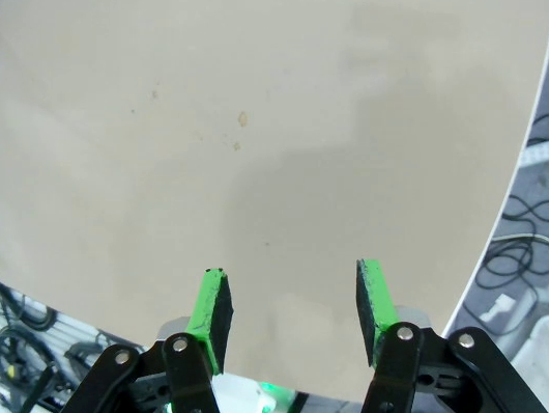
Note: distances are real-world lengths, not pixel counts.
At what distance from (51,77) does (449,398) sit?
38.1 centimetres

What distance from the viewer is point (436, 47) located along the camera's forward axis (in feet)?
0.780

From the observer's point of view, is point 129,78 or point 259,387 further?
point 259,387

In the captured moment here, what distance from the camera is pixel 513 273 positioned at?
1.210m

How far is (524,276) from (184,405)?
1.510 meters

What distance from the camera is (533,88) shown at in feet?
0.759

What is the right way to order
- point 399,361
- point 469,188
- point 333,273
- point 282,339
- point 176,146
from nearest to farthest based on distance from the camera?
1. point 399,361
2. point 469,188
3. point 176,146
4. point 333,273
5. point 282,339

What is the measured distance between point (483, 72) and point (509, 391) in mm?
241

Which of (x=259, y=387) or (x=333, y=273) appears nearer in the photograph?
(x=333, y=273)

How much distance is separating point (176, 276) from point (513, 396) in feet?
1.073

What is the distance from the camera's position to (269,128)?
0.285 metres

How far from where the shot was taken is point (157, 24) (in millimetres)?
266

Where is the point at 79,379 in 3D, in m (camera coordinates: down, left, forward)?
(0.390, 0.444, 0.709)

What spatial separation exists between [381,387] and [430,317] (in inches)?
11.07

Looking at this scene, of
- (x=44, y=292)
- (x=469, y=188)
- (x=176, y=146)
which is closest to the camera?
(x=469, y=188)

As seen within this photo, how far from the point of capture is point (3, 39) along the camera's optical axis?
0.962 feet

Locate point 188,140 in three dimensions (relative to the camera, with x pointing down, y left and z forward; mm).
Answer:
(-54, 71, 300)

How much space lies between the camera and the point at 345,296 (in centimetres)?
33.3

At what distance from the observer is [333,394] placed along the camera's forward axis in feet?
1.279

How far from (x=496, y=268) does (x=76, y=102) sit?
4.580ft

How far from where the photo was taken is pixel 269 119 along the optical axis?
28.2 cm

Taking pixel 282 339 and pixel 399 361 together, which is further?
pixel 282 339

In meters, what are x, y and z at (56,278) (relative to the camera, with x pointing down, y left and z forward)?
(0.088, 0.265, 0.398)
